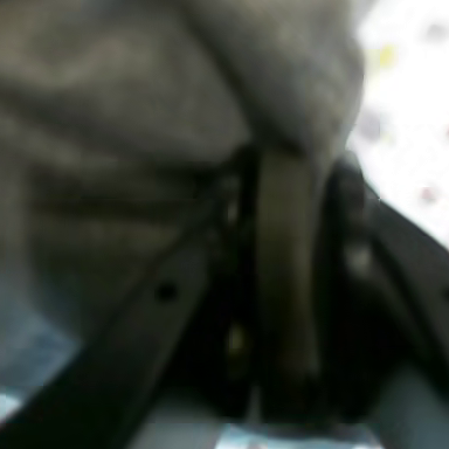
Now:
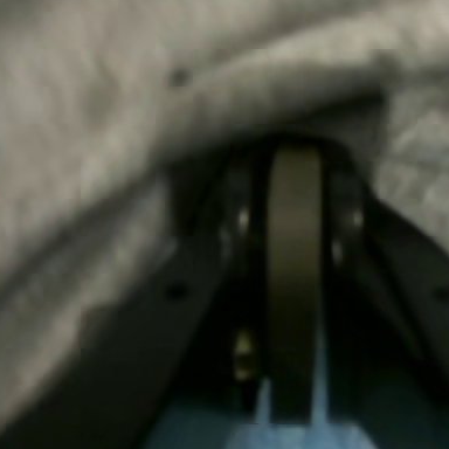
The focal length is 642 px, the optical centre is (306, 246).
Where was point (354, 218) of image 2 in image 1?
on the gripper
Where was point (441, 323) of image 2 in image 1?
on the gripper
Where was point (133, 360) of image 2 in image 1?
on the gripper
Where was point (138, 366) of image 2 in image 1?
on the gripper
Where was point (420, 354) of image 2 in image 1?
on the gripper
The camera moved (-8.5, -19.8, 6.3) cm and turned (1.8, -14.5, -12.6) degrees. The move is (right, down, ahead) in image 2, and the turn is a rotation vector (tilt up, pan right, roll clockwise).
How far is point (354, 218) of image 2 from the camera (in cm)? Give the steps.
In image 1: it moves with the camera, so can't triangulate
Depth by eye ≈ 9.2 cm
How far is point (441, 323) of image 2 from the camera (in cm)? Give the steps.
In image 1: it moves with the camera, so can't triangulate
Depth by eye ≈ 7.7 cm
